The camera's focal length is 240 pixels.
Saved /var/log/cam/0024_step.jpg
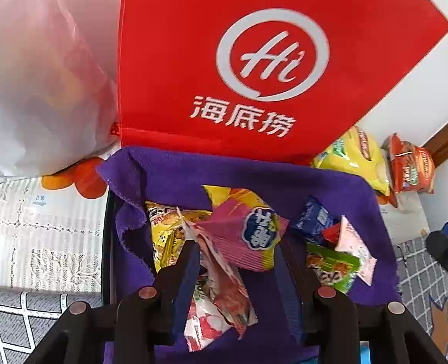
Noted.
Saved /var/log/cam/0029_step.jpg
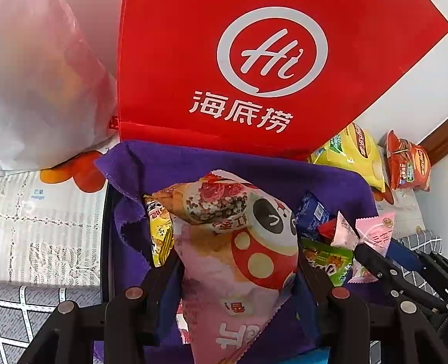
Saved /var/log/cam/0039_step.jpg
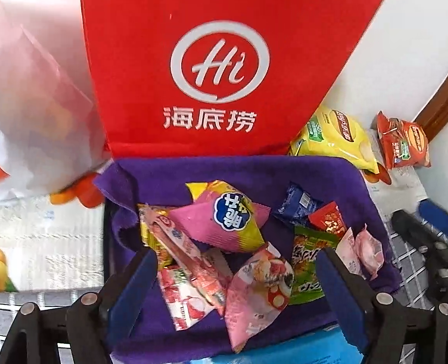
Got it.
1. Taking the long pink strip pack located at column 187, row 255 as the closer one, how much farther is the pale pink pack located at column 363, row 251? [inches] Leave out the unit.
2.6
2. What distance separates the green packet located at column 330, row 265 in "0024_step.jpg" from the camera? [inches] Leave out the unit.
8.5
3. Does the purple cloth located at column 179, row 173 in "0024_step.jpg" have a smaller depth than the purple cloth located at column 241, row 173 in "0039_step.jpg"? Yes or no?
Yes
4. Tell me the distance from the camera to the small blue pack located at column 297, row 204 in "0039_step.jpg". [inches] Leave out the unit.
11.2
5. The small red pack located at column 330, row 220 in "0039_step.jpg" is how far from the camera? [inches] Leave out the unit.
10.5
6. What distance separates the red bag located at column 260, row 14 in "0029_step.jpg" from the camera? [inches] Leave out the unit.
4.9
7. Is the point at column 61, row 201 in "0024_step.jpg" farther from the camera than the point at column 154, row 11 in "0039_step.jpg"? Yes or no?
Yes
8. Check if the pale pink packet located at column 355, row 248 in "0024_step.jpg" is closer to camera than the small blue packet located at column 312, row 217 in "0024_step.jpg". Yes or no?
Yes
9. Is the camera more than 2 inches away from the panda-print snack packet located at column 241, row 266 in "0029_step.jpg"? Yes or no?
Yes
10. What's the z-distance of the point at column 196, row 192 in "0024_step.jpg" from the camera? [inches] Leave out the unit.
9.8
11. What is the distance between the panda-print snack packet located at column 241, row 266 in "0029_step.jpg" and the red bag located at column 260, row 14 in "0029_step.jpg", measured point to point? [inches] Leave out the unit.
5.8
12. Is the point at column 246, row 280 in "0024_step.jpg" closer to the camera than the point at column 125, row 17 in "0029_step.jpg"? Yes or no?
No
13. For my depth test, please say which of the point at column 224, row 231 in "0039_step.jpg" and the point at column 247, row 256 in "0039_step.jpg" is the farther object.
point at column 247, row 256 in "0039_step.jpg"
